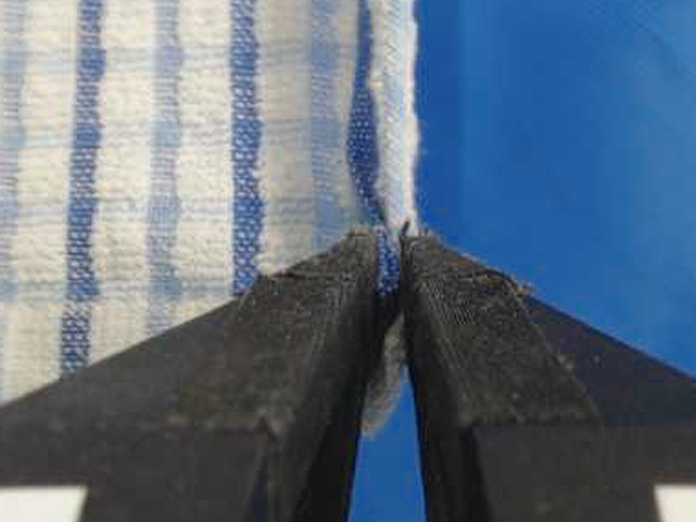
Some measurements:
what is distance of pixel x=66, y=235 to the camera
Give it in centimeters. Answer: The camera is 19.0 cm from pixel x=66, y=235.
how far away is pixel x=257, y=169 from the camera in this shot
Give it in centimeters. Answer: About 19.1 cm from the camera.
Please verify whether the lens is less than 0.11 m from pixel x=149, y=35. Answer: nope
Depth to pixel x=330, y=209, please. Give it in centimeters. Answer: Estimated at 18.9 cm.
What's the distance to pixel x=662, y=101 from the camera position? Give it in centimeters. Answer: It's 20.3 cm away.
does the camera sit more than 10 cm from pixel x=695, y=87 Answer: yep
